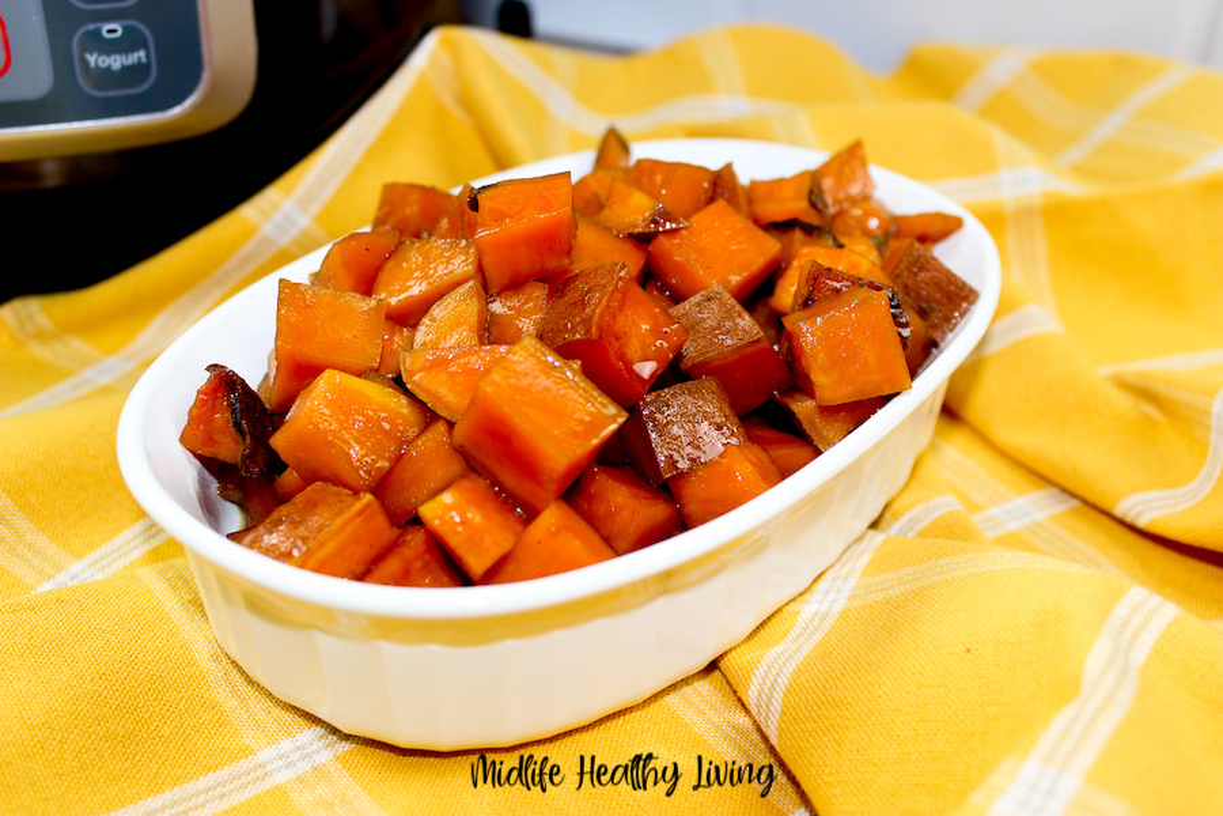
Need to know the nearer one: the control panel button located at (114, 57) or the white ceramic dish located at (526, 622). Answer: the white ceramic dish
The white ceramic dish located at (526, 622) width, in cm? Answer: 15.4cm
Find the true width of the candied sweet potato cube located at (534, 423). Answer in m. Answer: 0.029m
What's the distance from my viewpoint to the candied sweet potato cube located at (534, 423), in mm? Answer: 284mm
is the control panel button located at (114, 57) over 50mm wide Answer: no
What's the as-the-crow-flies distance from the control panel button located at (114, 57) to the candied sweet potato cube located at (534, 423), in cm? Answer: 17.1cm
